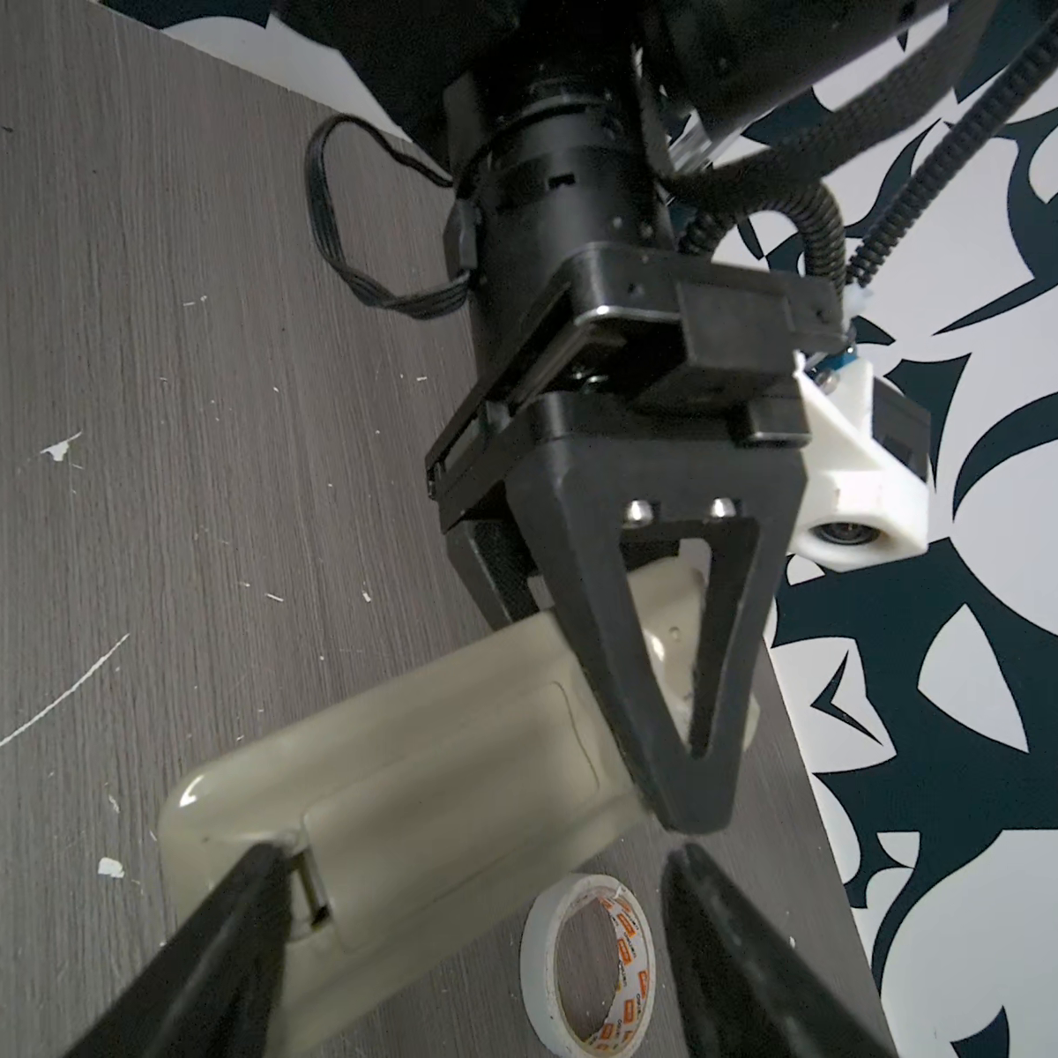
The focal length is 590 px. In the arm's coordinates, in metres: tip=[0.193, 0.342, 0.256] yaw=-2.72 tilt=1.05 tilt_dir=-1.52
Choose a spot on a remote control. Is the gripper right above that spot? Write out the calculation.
Remote control: at (403, 787)
Where the gripper would land: (427, 874)
Error right in the picture ≈ -0.006 m
Error up in the picture ≈ 0.013 m
Picture right, in the arm's axes = (cos(yaw), sin(yaw)) = (cos(-2.72), sin(-2.72)) = (-0.912, -0.409)
Picture up, in the arm's axes = (-sin(yaw), cos(yaw)) = (0.409, -0.912)
Move = error right × picture right + error up × picture up = -0.006 × (-0.912, -0.409) + 0.013 × (0.409, -0.912) = (0.011, -0.009) m
Goal = tip + move = (0.193, 0.342) + (0.011, -0.009) = (0.204, 0.333) m
Length of the move = √(0.011² + (-0.009)²) = 0.014 m
Lined up (within 0.02 m)? 0.014 < 0.02, so yes
